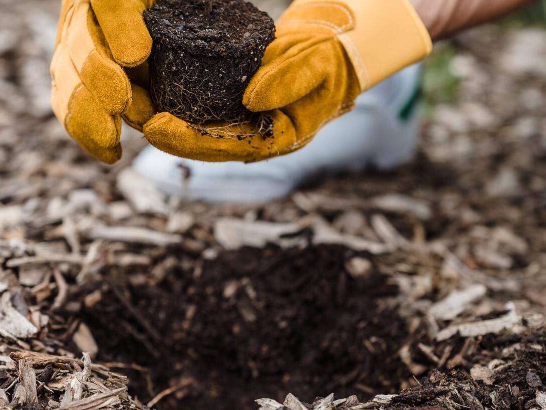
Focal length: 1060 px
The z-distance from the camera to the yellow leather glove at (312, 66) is 80.2cm.
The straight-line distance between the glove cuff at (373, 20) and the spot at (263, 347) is 29.3cm.
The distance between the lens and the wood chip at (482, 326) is 87.6cm.
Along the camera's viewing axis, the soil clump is 76.4cm out.
